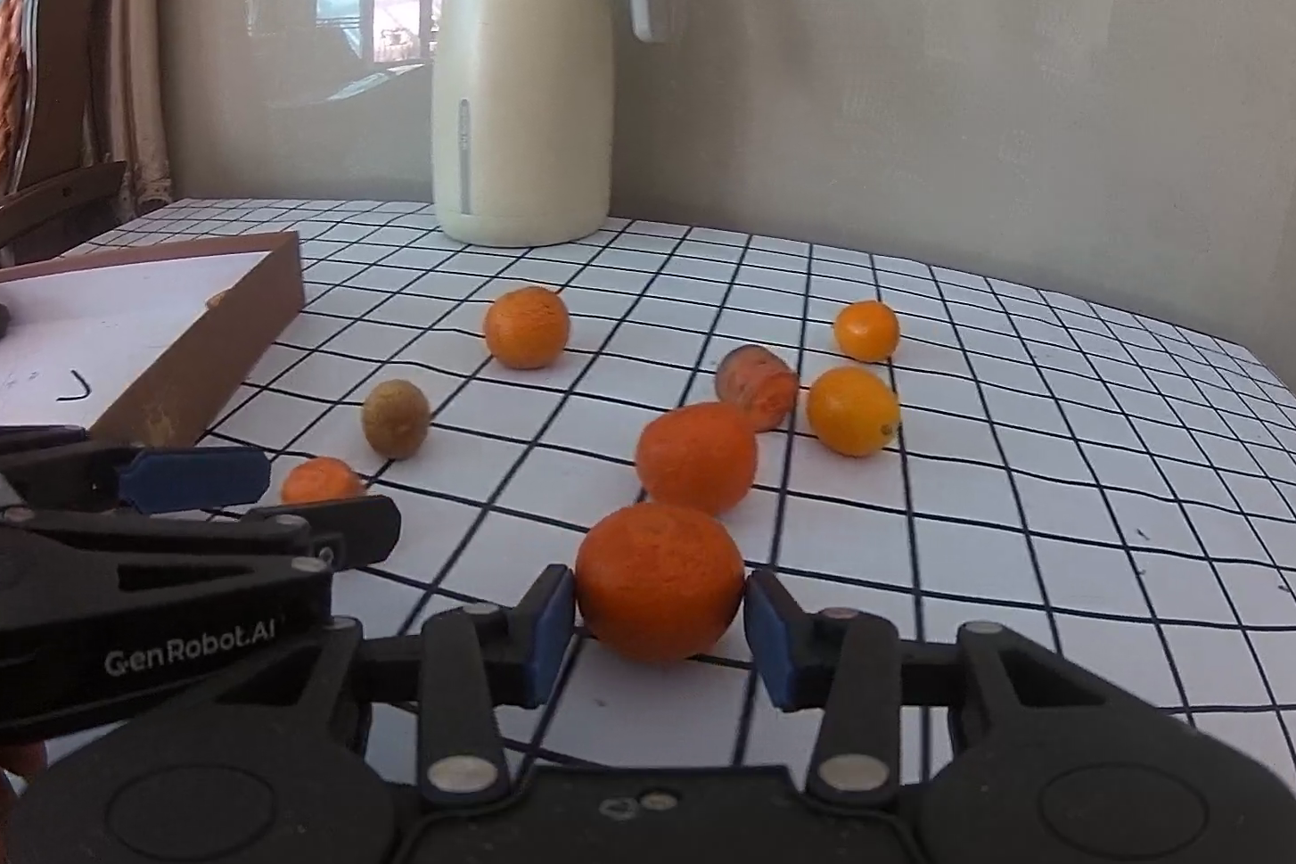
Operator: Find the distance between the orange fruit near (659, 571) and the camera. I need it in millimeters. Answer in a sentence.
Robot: The orange fruit near (659, 571) lies at roughly 134 millimeters from the camera.
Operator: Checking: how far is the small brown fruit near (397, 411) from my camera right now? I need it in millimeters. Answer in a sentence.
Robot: As far as I can tell, the small brown fruit near (397, 411) is 224 millimeters from the camera.
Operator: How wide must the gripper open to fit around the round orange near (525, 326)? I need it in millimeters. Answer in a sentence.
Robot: Measured across, the round orange near (525, 326) comes to 39 millimeters.
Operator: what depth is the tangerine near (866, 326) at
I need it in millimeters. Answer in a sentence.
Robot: Looking through the camera, the tangerine near (866, 326) is about 311 millimeters away.
